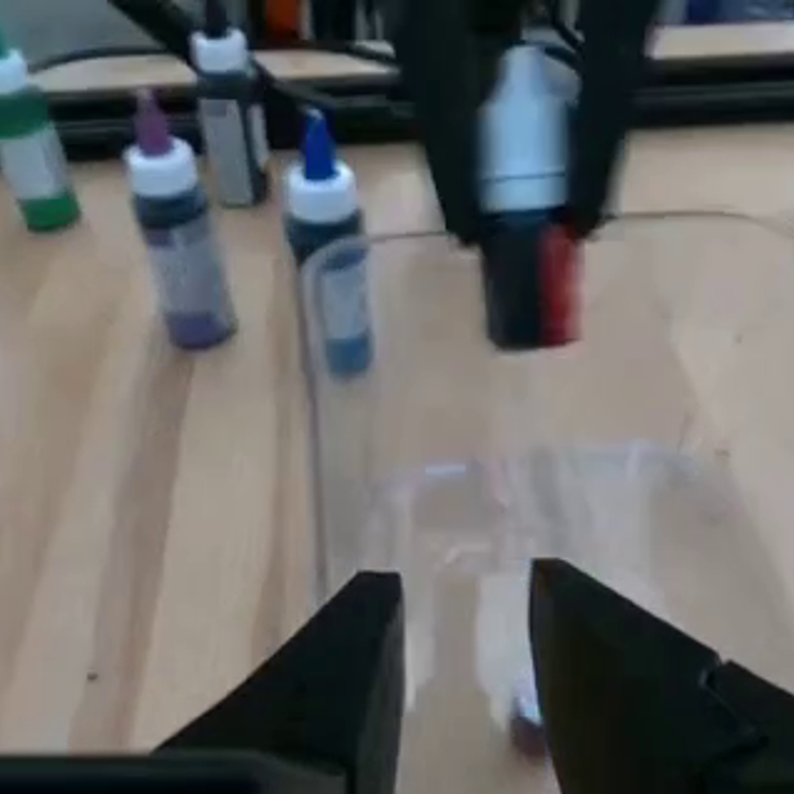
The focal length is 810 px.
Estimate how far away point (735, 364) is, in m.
0.377
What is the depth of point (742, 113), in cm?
54.3
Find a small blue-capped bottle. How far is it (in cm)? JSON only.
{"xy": [322, 185], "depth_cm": 32.2}
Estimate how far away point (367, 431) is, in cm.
35.5
